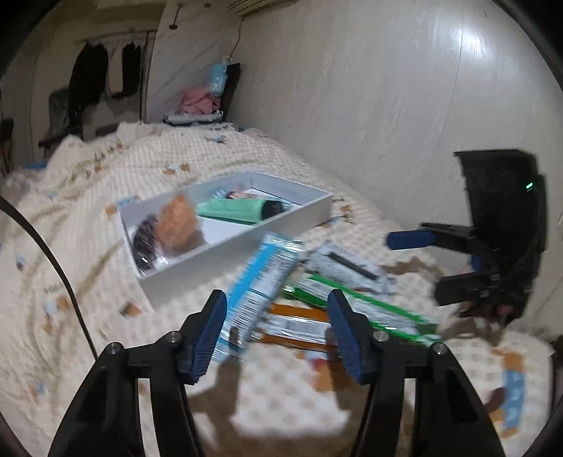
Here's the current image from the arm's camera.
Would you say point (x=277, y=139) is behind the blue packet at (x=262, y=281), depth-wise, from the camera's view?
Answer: yes
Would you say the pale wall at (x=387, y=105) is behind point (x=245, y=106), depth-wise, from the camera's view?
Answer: no
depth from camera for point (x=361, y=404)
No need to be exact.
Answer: 0.09 metres
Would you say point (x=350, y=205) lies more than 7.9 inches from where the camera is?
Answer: yes
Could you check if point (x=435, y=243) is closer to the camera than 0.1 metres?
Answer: no
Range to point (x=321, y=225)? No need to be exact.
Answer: 0.29 metres
